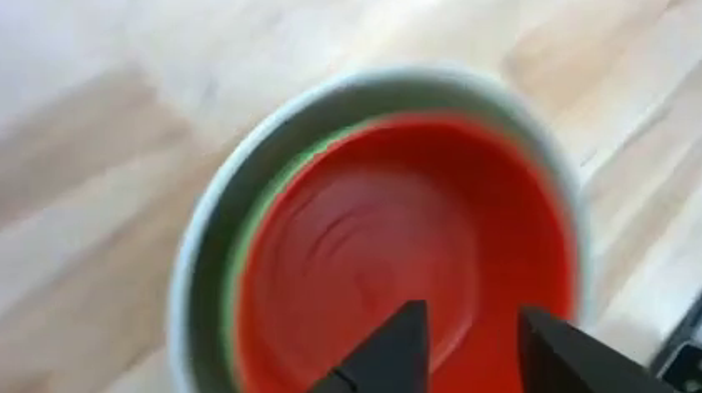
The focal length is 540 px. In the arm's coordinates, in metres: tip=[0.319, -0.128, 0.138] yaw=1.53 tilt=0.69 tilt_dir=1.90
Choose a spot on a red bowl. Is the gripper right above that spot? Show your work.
Red bowl: pixel (386, 260)
Spot straight below the gripper: (254, 250)
Offset right in the picture: about 0.040 m
Offset up in the picture: about -0.003 m
Picture right, in the arm's axes = (cos(yaw), sin(yaw)) = (cos(1.53), sin(1.53)) = (0.041, 0.999)
Picture up, in the arm's axes = (-sin(yaw), cos(yaw)) = (-0.999, 0.041)
Move = offset right * picture right + offset up * picture up = 0.040 * (0.041, 0.999) + (-0.003) * (-0.999, 0.041) = (0.005, 0.040) m
Goal = tip + move = (0.319, -0.128) + (0.005, 0.040) = (0.324, -0.088) m
Distance to move = sqrt(0.005^2 + 0.040^2) = 0.040 m
Lined up (within 0.02 m)? 0.040 >= 0.02, so no
